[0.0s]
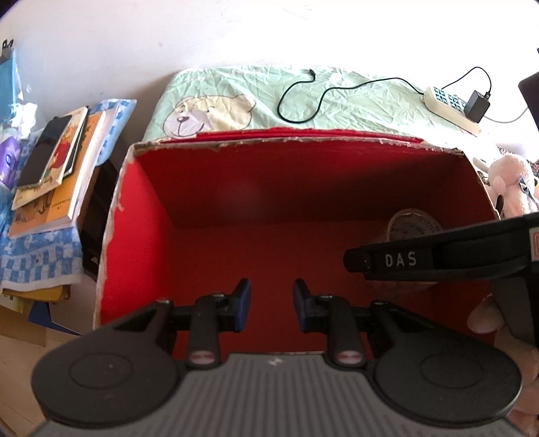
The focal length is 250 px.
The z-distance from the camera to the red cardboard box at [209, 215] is 24.7 centimetres.
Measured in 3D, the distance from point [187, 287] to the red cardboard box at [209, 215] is 7.6 centimetres.
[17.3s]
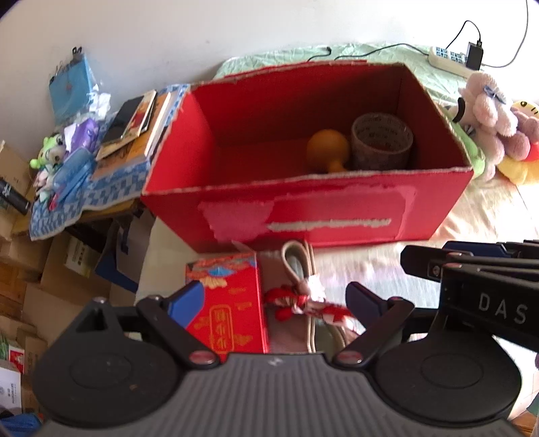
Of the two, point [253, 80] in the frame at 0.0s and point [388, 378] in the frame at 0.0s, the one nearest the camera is point [388, 378] in the frame at 0.0s.
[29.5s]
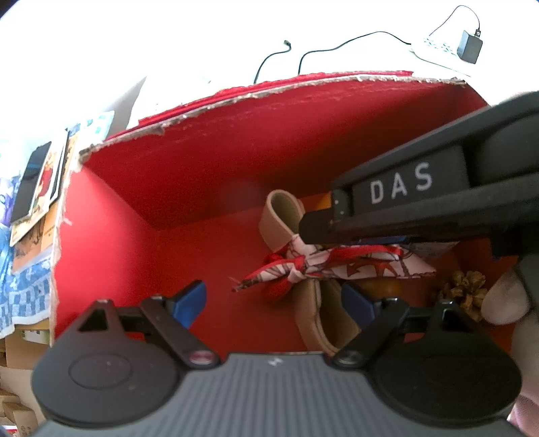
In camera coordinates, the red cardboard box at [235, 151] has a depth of 16.4 centimetres.
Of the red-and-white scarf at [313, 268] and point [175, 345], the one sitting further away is the red-and-white scarf at [313, 268].
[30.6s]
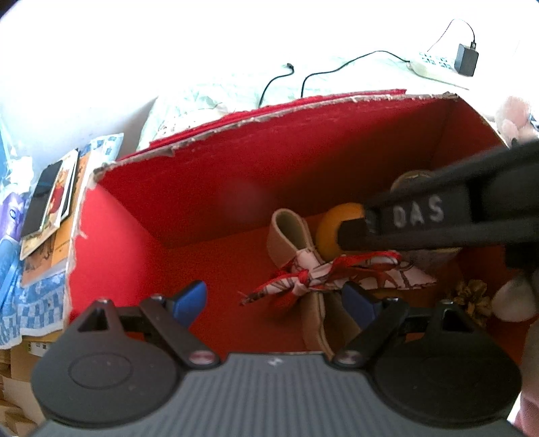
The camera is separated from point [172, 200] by 18.5 centimetres.
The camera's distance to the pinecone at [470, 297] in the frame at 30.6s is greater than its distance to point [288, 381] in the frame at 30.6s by 9.7 centimetres.
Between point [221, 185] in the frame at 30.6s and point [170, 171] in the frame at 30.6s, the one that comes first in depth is point [170, 171] in the frame at 30.6s.
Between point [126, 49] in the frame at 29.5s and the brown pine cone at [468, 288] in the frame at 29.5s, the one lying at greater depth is point [126, 49] in the frame at 29.5s.
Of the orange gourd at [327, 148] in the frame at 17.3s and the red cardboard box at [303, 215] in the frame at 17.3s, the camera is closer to the red cardboard box.
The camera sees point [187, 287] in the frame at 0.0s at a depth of 23.5 centimetres.
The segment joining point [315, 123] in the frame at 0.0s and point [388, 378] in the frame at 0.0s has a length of 38.5 centimetres.
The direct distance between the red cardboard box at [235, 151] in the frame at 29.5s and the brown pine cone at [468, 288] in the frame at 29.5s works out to 20.6 centimetres.
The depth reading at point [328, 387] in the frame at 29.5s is 4.8 centimetres.
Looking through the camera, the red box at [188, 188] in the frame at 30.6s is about 17.9 centimetres away.
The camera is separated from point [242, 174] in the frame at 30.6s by 18.0 centimetres.
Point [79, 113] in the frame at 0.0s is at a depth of 33.8 centimetres.
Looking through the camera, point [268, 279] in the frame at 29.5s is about 16.1 centimetres away.
